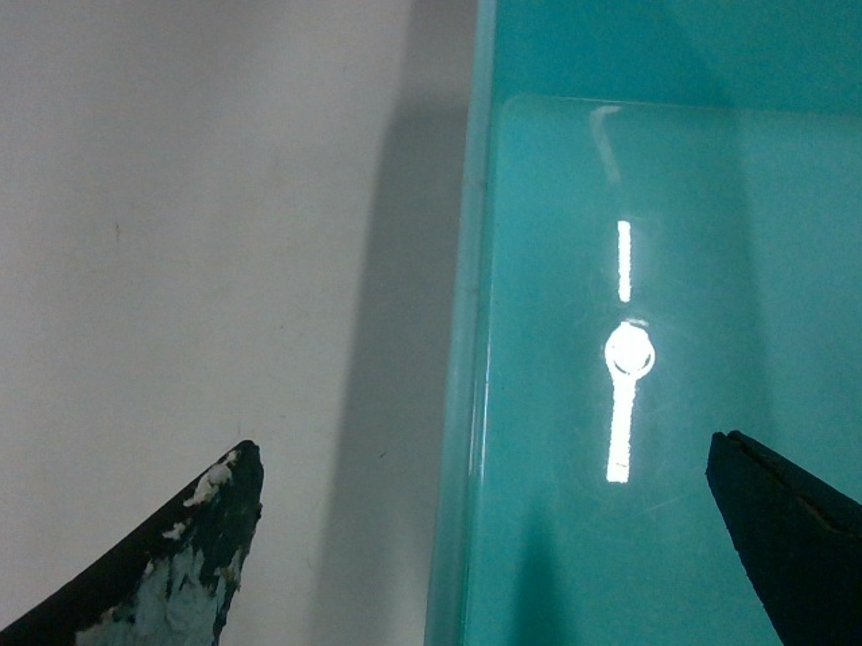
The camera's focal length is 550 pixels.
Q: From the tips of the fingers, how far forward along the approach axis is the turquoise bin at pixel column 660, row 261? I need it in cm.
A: Around 10.2 centimetres to go.
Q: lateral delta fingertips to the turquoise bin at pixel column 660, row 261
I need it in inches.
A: Around 2.7 inches to the right.
